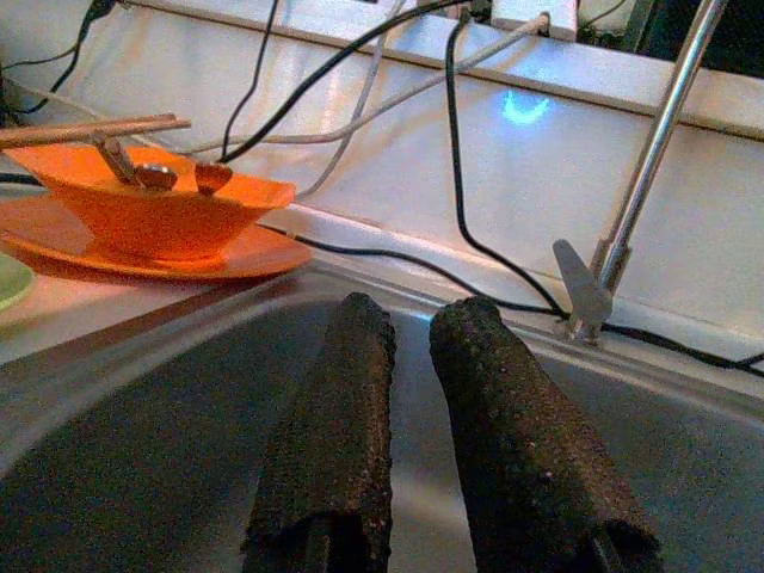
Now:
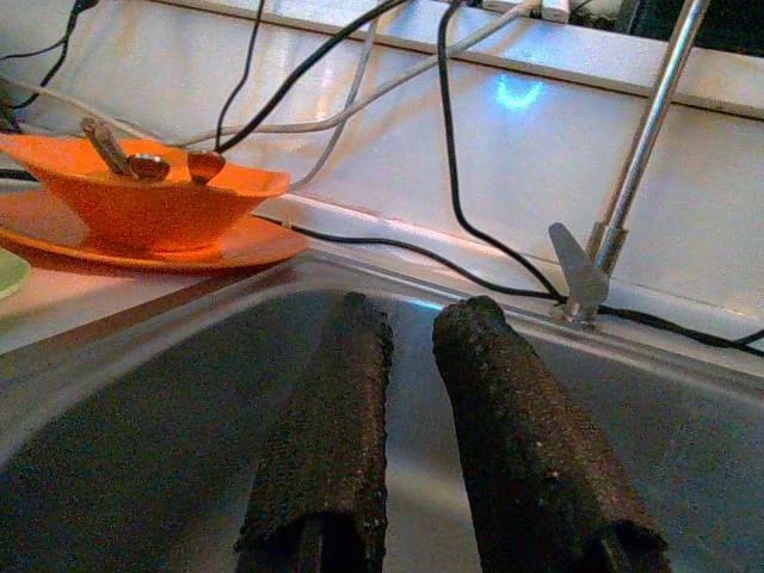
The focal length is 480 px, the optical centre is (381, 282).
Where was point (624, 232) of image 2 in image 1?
[629, 250]
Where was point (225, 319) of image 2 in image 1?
[227, 330]
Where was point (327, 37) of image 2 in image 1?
[337, 50]
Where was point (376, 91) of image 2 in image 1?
[383, 104]
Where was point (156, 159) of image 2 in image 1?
[164, 170]
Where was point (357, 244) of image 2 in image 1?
[361, 255]
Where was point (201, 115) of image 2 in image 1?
[208, 123]
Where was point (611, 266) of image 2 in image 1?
[615, 284]
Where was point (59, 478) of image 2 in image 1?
[57, 490]
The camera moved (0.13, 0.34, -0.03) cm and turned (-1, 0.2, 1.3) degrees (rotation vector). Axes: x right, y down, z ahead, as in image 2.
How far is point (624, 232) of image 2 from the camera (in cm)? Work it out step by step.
In image 1: (629, 250)
Lens distortion: small
Corrected for the turn = (629, 250) rotated by (1, -0.2, -1.3) degrees = (626, 236)
Shift in y = 236 − 232 = 4 px, too small to triangulate
Depth ≈ 38.6 cm
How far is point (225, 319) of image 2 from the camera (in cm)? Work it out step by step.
In image 1: (227, 330)
Lens distortion: small
Corrected for the turn = (227, 330) rotated by (1, -0.2, -1.3) degrees = (226, 325)
Shift in y = 325 − 319 = 6 px, too small to triangulate
Depth ≈ 28.9 cm
